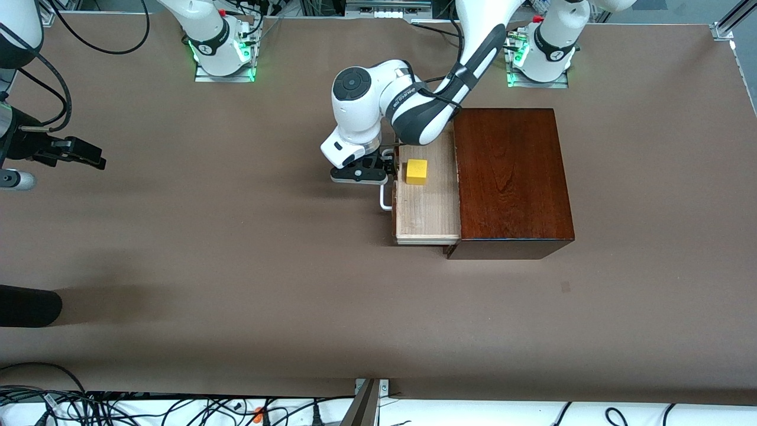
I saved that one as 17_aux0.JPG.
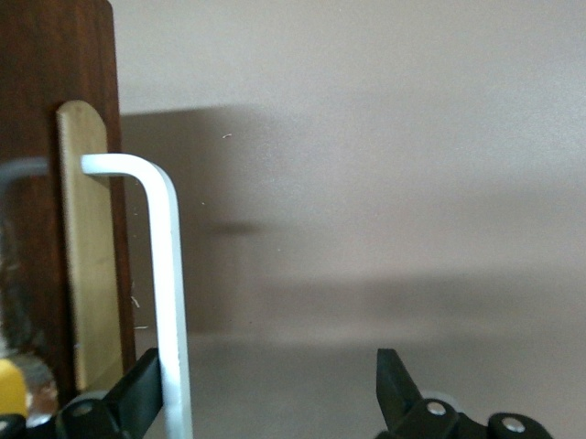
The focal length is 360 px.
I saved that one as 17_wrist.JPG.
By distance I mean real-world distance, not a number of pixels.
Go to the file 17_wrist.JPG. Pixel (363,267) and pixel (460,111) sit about 14cm from each other.
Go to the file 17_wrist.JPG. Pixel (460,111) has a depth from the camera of 26cm.
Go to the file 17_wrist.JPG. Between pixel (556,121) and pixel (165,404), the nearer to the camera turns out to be pixel (165,404).
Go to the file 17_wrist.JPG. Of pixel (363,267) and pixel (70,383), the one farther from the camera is pixel (363,267).
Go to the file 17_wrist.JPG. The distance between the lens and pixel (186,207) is 28cm.
